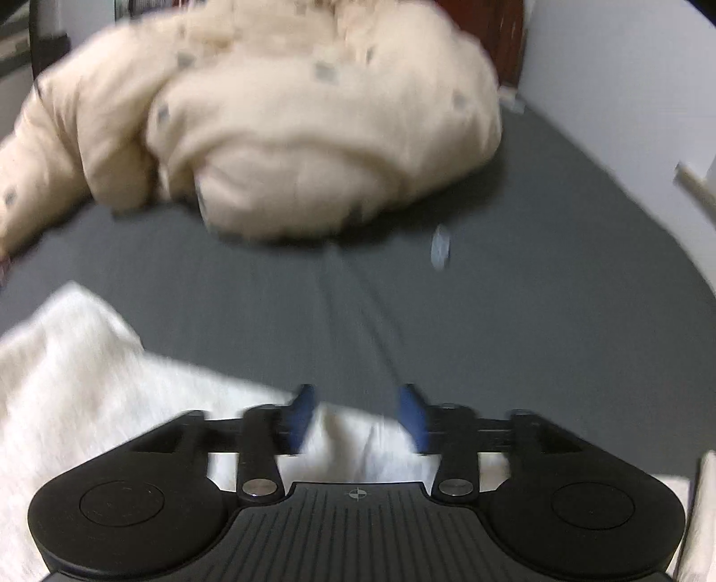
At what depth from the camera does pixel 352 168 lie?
240 mm

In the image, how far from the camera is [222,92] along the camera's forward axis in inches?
8.52

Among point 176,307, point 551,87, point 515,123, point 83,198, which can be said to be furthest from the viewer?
point 551,87

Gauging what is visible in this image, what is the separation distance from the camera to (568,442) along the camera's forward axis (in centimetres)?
6.6

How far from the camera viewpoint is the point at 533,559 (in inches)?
1.31

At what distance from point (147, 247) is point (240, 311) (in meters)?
0.137

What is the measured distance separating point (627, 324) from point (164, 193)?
20.60 inches

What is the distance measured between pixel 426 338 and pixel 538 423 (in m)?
0.154

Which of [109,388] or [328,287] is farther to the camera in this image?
[328,287]

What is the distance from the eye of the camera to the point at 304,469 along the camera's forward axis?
16.2 centimetres

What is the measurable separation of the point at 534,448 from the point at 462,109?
1.050 feet

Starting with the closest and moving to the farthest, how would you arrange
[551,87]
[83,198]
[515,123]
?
[83,198], [515,123], [551,87]

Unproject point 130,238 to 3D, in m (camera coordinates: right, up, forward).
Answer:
(-0.230, 0.072, 0.282)

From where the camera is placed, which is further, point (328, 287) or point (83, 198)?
point (83, 198)

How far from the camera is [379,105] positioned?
23.7 centimetres

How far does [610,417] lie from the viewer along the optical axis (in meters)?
0.200

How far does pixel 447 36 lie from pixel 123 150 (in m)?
0.424

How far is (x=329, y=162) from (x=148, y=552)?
246 mm

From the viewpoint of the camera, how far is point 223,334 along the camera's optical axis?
0.224m

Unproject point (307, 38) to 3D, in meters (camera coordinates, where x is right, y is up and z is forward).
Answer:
(-0.072, 0.408, 0.378)

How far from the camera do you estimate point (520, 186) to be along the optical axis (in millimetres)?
439

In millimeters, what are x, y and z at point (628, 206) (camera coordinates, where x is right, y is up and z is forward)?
(553, 208, 485)

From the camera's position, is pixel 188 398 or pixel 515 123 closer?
pixel 188 398
